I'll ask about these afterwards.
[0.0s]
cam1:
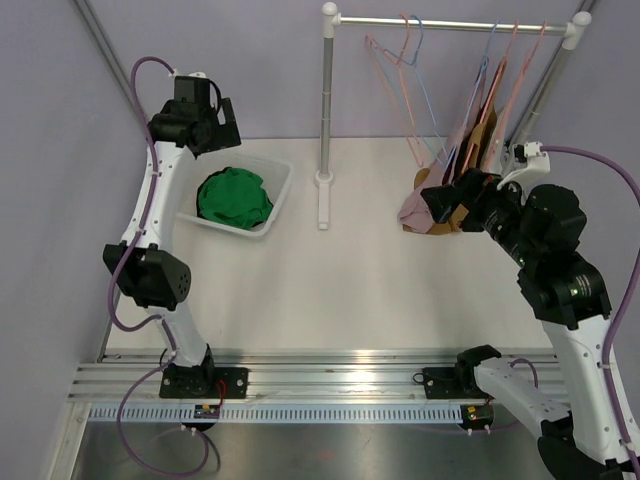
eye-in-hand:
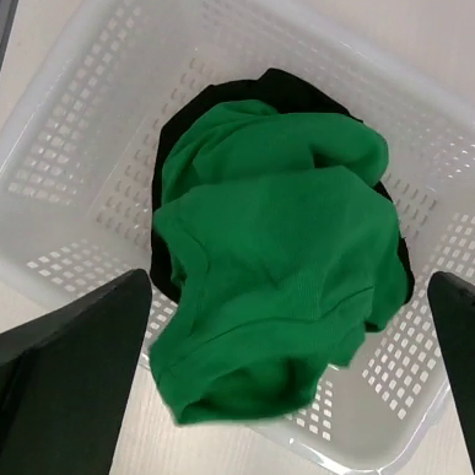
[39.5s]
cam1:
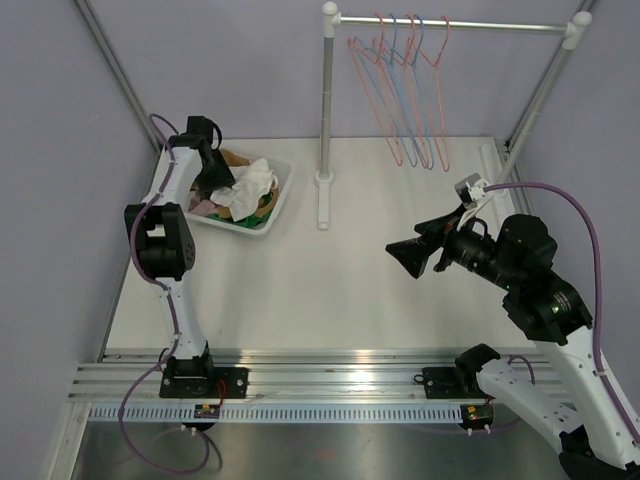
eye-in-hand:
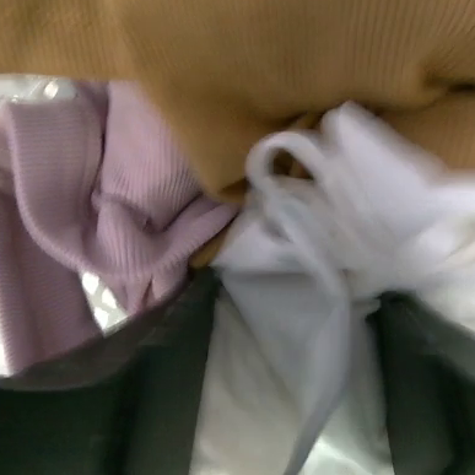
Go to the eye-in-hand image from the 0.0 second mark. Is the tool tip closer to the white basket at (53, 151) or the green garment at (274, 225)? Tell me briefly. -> It's the green garment.
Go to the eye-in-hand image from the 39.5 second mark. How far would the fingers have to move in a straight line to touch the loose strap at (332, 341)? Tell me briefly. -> I estimate 3.5 cm.
